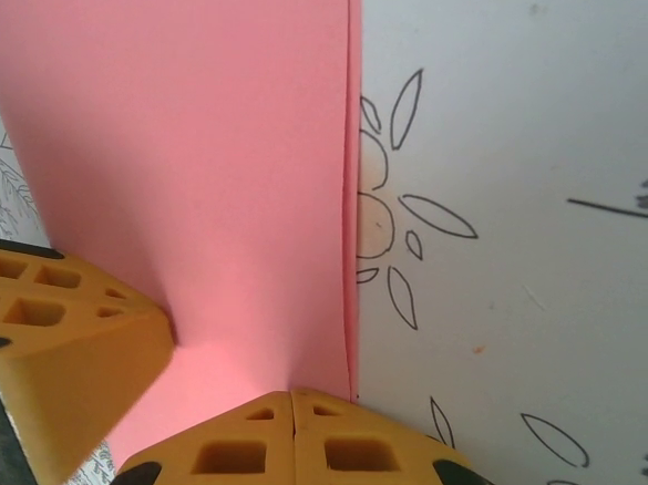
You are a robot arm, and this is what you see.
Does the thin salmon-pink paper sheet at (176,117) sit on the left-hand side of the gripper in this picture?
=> Yes.
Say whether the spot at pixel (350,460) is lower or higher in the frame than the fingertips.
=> Lower.
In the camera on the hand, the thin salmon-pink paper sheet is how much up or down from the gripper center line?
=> Up 2.3 inches.
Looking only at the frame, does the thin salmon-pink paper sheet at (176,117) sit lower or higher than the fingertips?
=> Higher.
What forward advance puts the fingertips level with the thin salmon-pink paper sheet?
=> 0.5 inches.
